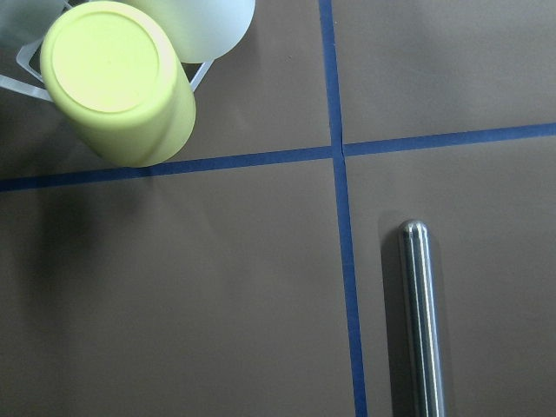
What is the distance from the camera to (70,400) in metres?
0.347

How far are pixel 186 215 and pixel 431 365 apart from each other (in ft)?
0.749

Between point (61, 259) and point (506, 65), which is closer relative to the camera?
point (506, 65)

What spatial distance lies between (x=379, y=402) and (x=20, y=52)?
0.413 metres

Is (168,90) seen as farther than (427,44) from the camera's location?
No

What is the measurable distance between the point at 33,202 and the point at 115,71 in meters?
0.219

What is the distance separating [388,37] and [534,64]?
11.6 cm

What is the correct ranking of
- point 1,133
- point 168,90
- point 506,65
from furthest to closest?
point 1,133 → point 506,65 → point 168,90

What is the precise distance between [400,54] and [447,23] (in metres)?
0.043

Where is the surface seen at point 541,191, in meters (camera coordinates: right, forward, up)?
(0.209, 0.320, 0.015)

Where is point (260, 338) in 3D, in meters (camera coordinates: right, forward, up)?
(-0.015, 0.337, -0.106)

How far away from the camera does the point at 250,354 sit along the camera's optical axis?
0.338 metres

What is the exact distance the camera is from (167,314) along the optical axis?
13.36 inches

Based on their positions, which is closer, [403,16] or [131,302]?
[403,16]

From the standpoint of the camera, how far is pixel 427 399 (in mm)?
317

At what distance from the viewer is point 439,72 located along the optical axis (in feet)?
1.044

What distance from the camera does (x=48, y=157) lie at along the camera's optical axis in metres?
0.336

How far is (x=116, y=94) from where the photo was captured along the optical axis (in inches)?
6.90

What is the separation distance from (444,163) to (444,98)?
0.168ft

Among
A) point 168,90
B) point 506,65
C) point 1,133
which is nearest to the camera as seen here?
point 168,90

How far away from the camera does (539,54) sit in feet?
1.029

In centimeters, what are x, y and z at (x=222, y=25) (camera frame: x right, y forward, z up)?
(-3.1, 22.7, 10.4)

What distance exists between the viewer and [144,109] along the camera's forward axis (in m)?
0.178
